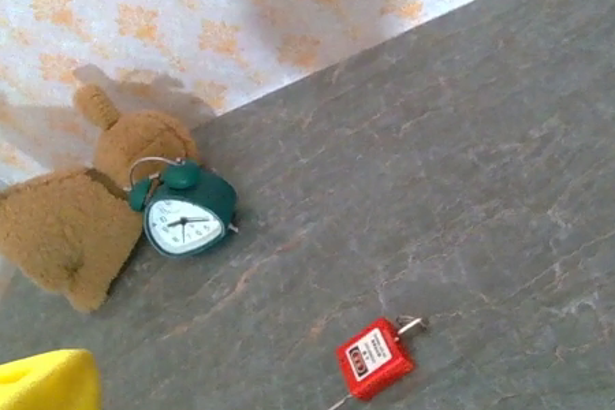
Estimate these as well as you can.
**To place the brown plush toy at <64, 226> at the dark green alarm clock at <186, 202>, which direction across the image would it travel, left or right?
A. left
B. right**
B

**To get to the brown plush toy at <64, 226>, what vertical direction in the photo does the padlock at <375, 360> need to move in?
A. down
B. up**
B

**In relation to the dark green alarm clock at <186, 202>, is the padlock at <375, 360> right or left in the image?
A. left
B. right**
B

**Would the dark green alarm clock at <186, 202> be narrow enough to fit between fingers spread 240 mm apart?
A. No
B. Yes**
B

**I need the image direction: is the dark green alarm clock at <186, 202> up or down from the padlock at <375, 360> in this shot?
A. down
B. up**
B

